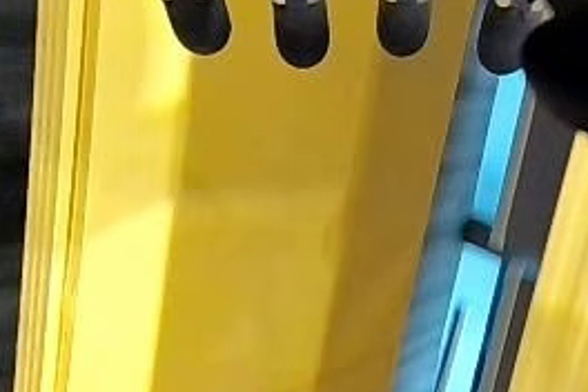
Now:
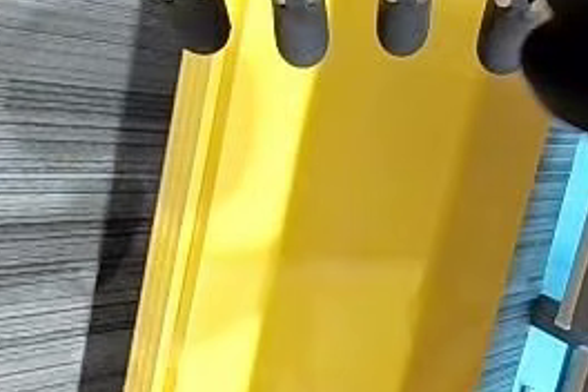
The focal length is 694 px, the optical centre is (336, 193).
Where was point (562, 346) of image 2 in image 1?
[495, 264]
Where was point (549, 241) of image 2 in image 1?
[476, 161]
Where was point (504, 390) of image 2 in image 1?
[438, 313]
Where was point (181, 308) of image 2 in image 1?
[68, 254]
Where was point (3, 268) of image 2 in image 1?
out of view
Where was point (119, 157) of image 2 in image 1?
out of view
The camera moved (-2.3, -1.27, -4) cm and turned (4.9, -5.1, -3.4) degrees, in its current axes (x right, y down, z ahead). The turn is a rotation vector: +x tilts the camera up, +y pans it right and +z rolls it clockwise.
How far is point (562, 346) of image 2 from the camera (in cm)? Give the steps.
In image 1: (495, 264)
Lens distortion: small
With the camera's turn undone = (495, 264) rotated by (-4.9, 5.1, 3.4) degrees = (558, 339)
Shift in y = 339 - 346 = -7 px, too small to triangulate
Depth: about 106.2 cm
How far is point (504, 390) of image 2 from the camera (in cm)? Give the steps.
In image 1: (438, 313)
Lens distortion: small
With the camera's turn undone = (438, 313) rotated by (-4.9, 5.1, 3.4) degrees = (495, 386)
Shift in x = 495 - 504 = -9 px, too small to triangulate
Depth: about 110.3 cm
